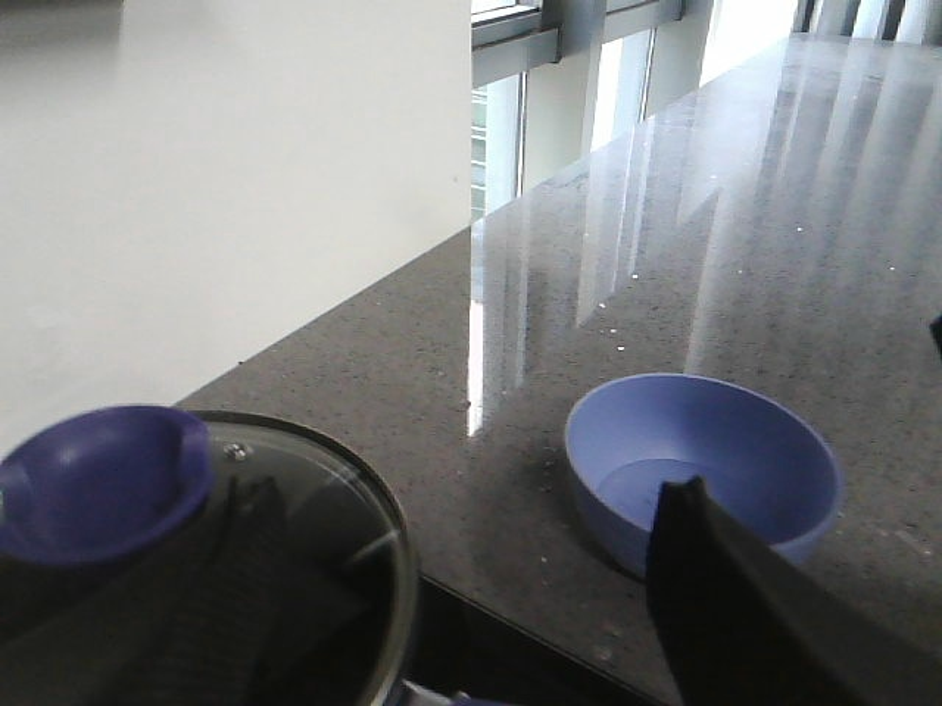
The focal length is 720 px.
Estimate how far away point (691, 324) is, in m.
0.661
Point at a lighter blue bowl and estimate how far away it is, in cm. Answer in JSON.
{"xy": [642, 433], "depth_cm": 47.5}
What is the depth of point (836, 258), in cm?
78.2
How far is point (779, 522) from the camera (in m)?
0.420
